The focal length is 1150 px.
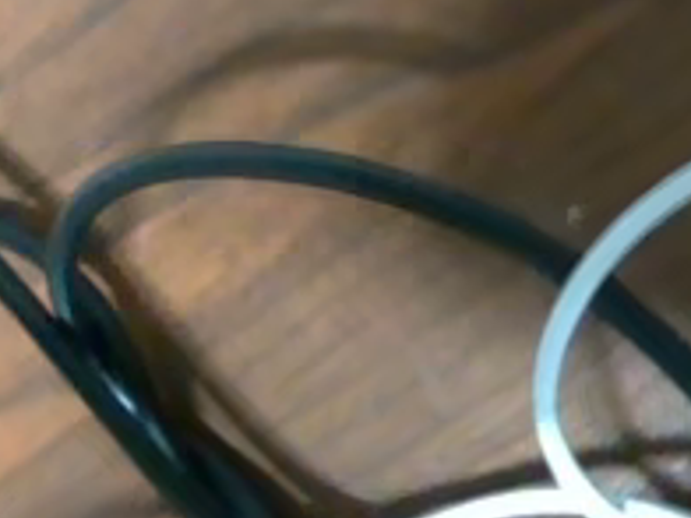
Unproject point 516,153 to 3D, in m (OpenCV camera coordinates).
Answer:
(0.024, -0.014, 0.156)

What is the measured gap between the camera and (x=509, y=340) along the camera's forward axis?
0.519 feet

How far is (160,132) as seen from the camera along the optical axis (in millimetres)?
187

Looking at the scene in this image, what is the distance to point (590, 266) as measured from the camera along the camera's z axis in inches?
5.92

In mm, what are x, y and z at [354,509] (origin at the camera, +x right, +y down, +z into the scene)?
(2, 38, 172)

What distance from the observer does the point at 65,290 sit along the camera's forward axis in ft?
0.628

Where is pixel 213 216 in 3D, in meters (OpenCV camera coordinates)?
(-0.020, -0.006, 0.183)

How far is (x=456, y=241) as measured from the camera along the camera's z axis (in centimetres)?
16.2

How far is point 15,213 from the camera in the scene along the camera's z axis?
0.203 meters

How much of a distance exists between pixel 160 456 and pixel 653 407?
0.080 meters

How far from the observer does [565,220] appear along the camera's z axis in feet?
0.502

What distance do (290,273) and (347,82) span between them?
3.0cm

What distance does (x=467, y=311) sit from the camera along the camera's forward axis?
0.530 feet

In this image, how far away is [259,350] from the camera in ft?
0.589
